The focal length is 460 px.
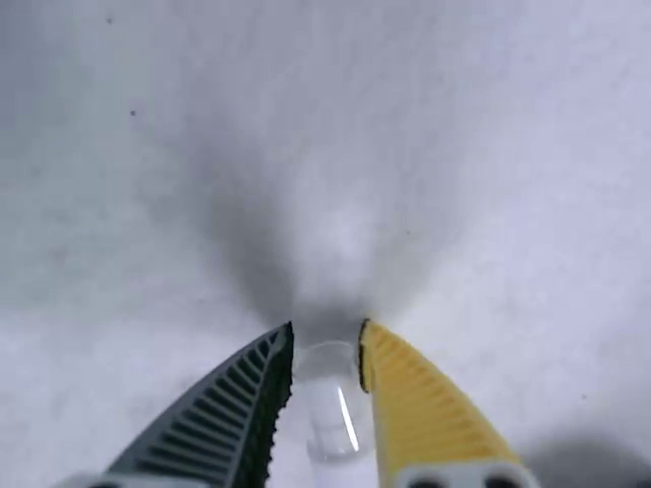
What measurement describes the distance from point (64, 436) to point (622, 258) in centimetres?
17.0

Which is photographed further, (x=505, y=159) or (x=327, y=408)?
(x=327, y=408)

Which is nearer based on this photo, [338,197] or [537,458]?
[338,197]

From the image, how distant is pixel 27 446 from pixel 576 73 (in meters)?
0.184

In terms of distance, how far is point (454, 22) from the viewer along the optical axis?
0.100m

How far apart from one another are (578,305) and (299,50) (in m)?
0.101

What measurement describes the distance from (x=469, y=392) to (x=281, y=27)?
114 millimetres

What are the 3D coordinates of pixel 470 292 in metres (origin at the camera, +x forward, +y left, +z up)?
(0.126, -0.040, -0.013)

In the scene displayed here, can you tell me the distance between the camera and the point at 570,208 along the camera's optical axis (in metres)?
0.118

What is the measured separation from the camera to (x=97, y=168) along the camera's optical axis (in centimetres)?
10.9

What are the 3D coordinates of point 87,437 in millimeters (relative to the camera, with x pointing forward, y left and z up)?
(141, 73, -59)

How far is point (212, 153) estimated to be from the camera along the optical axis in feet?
0.356

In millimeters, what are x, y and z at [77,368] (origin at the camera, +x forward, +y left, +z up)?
(131, 70, -35)

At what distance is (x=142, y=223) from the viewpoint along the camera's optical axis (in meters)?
0.115

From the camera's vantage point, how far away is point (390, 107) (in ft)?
0.348

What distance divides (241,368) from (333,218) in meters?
0.042

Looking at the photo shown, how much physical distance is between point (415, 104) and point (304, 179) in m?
0.031

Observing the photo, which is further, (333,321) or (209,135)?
(333,321)

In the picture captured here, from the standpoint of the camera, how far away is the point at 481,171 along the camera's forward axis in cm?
11.3

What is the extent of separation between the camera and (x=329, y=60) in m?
0.101

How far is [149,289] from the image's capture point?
122mm
